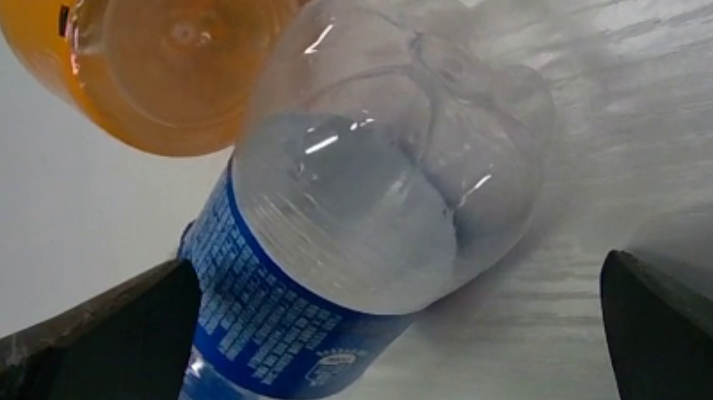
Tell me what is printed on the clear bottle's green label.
The clear bottle's label is blue rather than green, and it has rows of small pale text and a pale emblem on it.

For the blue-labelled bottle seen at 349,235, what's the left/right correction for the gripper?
From here, 0.9 centimeters left.

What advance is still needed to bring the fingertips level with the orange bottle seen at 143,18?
Something like 5.4 centimeters.

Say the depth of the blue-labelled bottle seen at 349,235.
About 13.6 centimeters from the camera.

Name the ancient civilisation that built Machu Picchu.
The Inca

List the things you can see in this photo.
There is a clear plastic bottle with a label, part of an orange object that looks like a bottle, a pale surface and two dark gripper fingers.

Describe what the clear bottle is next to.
The clear bottle is next to a rounded orange object that looks like another bottle.

